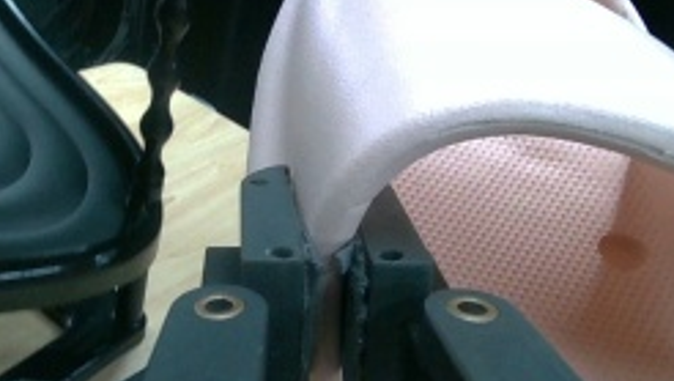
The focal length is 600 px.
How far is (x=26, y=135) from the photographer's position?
282 mm

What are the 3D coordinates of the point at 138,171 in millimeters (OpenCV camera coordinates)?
(-102, -10, 297)

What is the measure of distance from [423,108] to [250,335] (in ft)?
0.149

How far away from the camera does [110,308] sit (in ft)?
1.148

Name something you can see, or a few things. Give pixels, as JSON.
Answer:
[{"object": "slipper", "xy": [510, 83]}]

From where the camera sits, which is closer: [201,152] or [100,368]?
[100,368]

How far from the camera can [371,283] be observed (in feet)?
0.280

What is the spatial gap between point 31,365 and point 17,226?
3.92 inches

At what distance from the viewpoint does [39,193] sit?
0.268 metres

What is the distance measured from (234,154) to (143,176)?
0.928ft

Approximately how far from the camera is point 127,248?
27.1cm

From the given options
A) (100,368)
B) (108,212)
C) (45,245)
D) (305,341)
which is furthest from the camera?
(100,368)

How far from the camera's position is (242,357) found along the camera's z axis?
0.066 metres

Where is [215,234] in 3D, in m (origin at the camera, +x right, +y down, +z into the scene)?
(-0.097, 0.035, 0.463)

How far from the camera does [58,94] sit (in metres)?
0.307

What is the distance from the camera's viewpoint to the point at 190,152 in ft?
1.830

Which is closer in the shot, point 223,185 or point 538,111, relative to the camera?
point 538,111
